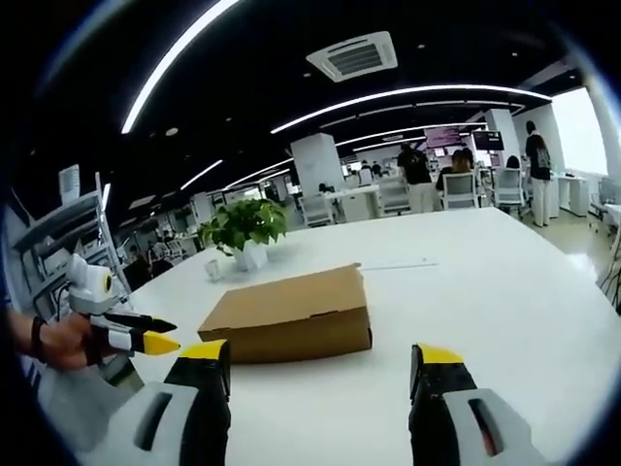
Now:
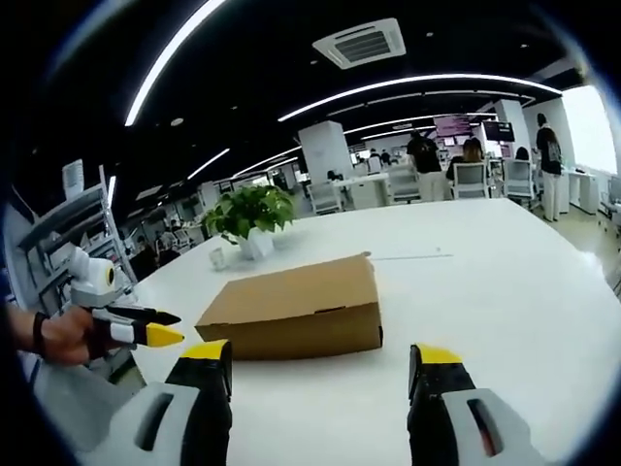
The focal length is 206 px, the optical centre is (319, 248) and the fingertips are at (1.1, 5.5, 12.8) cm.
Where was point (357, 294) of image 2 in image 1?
[348, 300]
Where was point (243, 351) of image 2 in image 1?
[241, 355]
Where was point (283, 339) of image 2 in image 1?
[280, 342]
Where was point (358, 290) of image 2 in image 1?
[349, 298]
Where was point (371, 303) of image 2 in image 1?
[360, 307]
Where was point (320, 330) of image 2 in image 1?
[315, 333]
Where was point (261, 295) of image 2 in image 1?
[259, 303]
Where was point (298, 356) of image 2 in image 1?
[293, 359]
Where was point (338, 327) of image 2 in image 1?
[331, 331]
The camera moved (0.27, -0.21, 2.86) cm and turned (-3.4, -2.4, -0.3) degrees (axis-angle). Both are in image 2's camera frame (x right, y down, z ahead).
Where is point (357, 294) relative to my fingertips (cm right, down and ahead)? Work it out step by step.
Same point in image 1: (348, 300)
Lens distortion: small
Without the rotation = (348, 300) rotated by (3.4, 2.4, 0.3) degrees = (356, 288)
Shift in y = 288 - 294 = -6 px, too small to triangulate
Estimated depth ≈ 26.3 cm
Right of the camera ≈ 5.0 cm
Down from the camera ≈ 6.0 cm
From the fingertips = (right, down, depth) - fingertips = (5.0, 6.0, 26.3) - (1.1, 5.5, 12.8) = (3.9, 0.5, 13.5) cm
Would the fingertips close on that exact spot? no
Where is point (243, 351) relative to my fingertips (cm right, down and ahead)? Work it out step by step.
Same point in image 1: (241, 355)
Lens distortion: too large to triangulate
Estimated depth ≈ 29.7 cm
Right of the camera ≈ -12.9 cm
Down from the camera ≈ 17.3 cm
From the fingertips = (right, down, depth) - fingertips = (-12.9, 17.3, 29.7) - (1.1, 5.5, 12.8) = (-14.0, 11.8, 16.9) cm
Would the fingertips close on that exact spot? no
